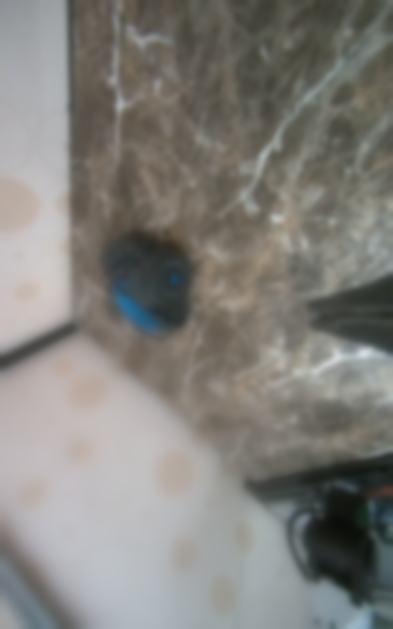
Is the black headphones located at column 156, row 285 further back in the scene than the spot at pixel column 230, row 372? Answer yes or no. No
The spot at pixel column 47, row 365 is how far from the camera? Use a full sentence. Looking through the camera, the spot at pixel column 47, row 365 is about 27.3 inches away.
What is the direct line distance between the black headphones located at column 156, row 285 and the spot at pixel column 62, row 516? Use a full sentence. Taking depth into account, the black headphones located at column 156, row 285 and the spot at pixel column 62, row 516 are 22.6 inches apart.
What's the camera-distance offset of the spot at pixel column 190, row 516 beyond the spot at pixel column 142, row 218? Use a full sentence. The camera's distance to the spot at pixel column 190, row 516 is greater than its distance to the spot at pixel column 142, row 218 by 7.3 inches.
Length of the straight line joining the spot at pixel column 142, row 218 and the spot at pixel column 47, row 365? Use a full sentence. The spot at pixel column 47, row 365 lies at a distance from the spot at pixel column 142, row 218 of about 22.5 inches.
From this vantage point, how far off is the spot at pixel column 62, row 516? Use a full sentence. The spot at pixel column 62, row 516 has a depth from the camera of 19.6 inches.
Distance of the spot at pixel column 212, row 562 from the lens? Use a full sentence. The spot at pixel column 212, row 562 has a depth from the camera of 20.7 inches.
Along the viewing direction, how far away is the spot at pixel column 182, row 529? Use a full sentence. The depth of the spot at pixel column 182, row 529 is 21.5 inches.
